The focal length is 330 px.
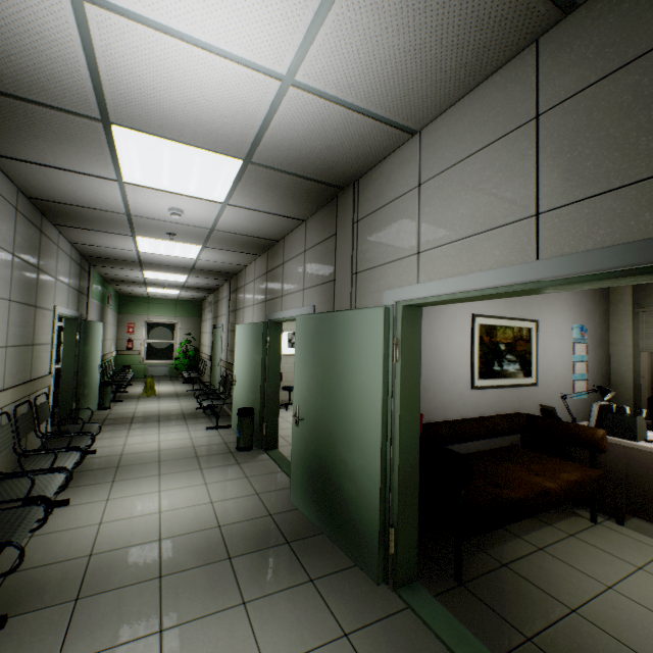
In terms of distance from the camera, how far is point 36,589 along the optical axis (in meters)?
2.27

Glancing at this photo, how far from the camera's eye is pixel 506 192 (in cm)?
173

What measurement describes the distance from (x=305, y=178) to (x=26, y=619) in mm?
3766

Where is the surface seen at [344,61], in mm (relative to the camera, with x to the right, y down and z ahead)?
(96, -1430, 1764)

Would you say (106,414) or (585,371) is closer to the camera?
(585,371)

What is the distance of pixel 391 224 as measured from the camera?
259 cm

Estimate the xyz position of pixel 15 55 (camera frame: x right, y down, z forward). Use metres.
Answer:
(-1.70, -1.48, 1.79)

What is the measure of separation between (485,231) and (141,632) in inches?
122

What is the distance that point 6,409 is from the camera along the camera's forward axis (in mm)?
3486

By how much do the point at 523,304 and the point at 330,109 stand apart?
360 cm

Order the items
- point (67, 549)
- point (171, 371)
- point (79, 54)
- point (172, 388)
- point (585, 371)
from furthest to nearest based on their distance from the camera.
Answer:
point (171, 371), point (172, 388), point (585, 371), point (67, 549), point (79, 54)

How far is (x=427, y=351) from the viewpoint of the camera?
3543 millimetres

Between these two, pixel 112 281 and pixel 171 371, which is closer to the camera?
pixel 112 281

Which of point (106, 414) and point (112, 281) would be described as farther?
point (112, 281)

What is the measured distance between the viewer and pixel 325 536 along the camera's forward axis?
2.99 m

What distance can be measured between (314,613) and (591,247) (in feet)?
8.60

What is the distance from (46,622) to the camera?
201 cm

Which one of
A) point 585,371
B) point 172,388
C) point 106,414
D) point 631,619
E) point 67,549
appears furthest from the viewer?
point 172,388

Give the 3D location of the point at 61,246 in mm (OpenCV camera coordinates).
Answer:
(-4118, -1246, 5078)

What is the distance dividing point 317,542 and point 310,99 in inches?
135

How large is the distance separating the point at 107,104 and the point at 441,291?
2494mm

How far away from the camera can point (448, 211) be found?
2.08 m

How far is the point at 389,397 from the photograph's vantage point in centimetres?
244
